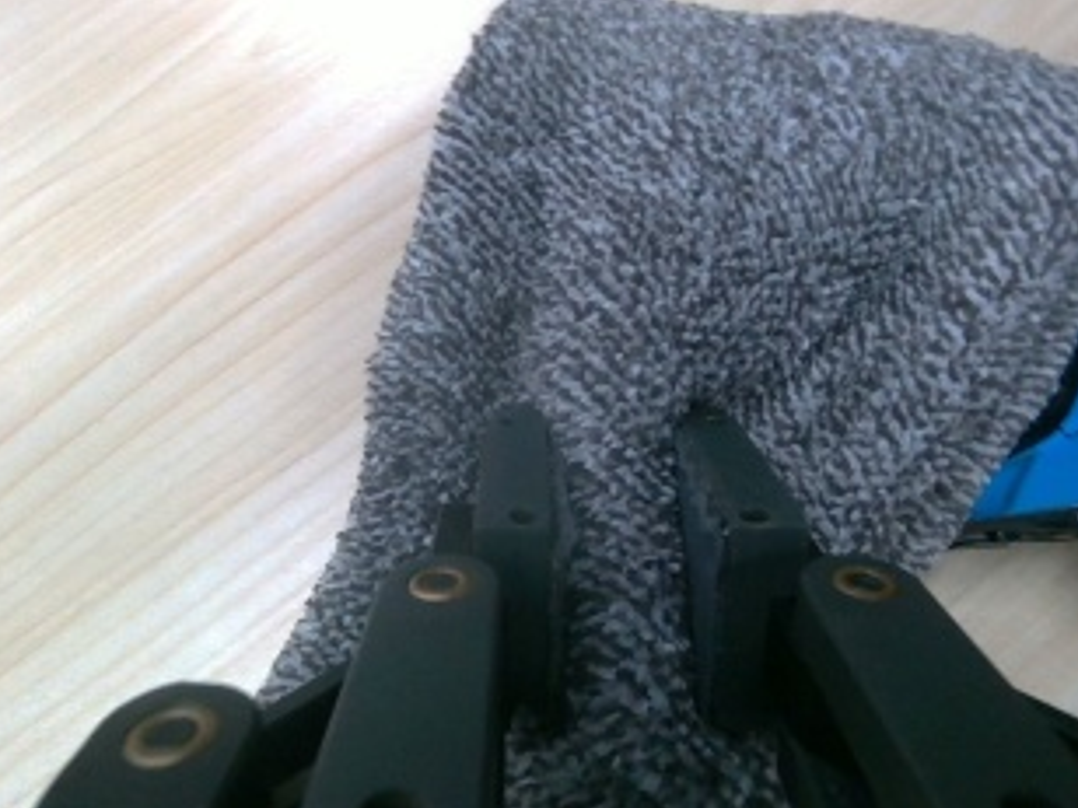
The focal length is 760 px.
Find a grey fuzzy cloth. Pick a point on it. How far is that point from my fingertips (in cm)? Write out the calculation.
Where the fingertips would meet: at (597, 467), depth ~ 11.4 cm
Grey fuzzy cloth: at (771, 215), depth ~ 9.8 cm
Ahead = object depth - fingertip depth = 9.8 - 11.4 = -1.6 cm
Right of the fingertips ~ 2.1 cm
Down from the fingertips ~ -3.4 cm
Distance = sqrt(ahead**2 + right**2 + down**2) = sqrt((-1.6)**2 + 2.1**2 + (-3.4)**2) = 4.3 cm
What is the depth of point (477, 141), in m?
0.117
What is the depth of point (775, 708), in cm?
7.8
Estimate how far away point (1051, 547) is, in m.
0.147
